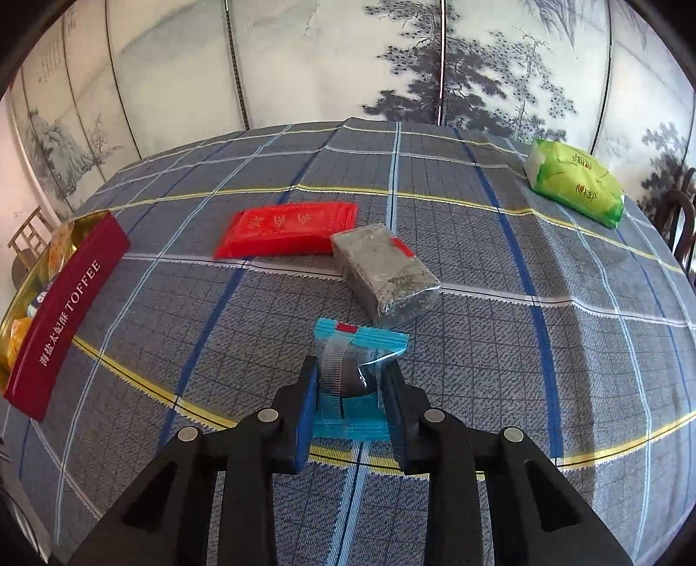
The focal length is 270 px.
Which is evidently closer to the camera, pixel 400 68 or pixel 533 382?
pixel 533 382

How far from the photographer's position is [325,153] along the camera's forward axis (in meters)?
0.315

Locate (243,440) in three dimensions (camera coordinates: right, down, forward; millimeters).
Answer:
(-30, 41, 63)

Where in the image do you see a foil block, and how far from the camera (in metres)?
[383,274], 0.139 metres

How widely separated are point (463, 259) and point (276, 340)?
139 millimetres

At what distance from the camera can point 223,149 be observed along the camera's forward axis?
39.3 cm

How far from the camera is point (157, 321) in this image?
160mm

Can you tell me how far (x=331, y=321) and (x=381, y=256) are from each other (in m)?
0.049

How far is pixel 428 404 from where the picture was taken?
0.272 ft

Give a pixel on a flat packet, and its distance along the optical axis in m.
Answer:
(287, 227), 0.193 m

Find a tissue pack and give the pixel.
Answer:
(574, 183)

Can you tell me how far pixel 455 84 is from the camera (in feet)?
1.393

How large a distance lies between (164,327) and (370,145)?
332mm

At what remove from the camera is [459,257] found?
183mm

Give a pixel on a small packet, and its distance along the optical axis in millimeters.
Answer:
[357,370], 109 millimeters

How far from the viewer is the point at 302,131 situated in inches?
15.81

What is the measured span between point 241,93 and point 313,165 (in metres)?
0.492

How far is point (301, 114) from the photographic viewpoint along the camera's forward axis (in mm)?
554

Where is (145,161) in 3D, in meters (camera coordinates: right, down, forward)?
(-0.534, -0.351, 0.483)

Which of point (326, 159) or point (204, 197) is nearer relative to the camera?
point (204, 197)
